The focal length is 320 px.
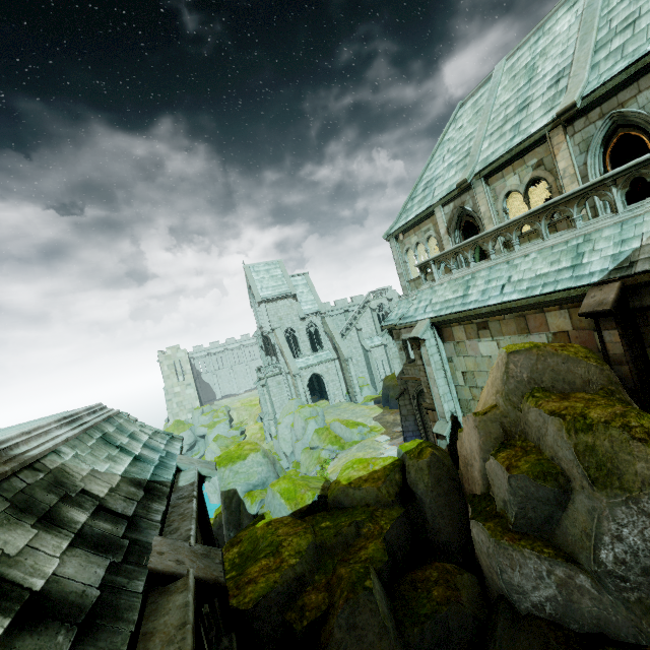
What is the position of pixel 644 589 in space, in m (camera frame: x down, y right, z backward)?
(4.45, 5.37, -5.46)

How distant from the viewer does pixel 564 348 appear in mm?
8031

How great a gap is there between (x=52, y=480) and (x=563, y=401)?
9.10 metres

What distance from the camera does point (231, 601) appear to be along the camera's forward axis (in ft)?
23.7

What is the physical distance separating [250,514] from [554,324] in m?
12.5

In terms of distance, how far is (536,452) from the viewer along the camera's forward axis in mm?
7242

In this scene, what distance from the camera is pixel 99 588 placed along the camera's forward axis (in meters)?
2.73

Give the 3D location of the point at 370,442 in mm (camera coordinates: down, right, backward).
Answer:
(9226, 3555, -25562)

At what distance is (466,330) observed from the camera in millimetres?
12695

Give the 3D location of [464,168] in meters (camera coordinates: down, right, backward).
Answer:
(-7.58, 6.74, -15.70)

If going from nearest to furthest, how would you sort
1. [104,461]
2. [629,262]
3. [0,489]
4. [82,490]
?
[0,489] → [82,490] → [104,461] → [629,262]

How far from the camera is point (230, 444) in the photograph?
4300 centimetres

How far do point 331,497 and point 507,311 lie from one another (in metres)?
8.48

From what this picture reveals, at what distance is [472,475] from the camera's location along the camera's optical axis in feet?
30.8

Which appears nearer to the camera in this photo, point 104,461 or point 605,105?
point 104,461

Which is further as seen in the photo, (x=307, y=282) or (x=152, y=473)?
(x=307, y=282)

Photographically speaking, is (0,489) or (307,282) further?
(307,282)

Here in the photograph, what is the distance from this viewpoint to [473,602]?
26.4 ft

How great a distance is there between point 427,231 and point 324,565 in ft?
52.1

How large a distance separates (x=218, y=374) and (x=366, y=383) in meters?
42.9

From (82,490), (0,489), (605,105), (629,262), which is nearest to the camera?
(0,489)

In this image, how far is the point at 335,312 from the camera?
49.1 m

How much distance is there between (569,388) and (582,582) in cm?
376
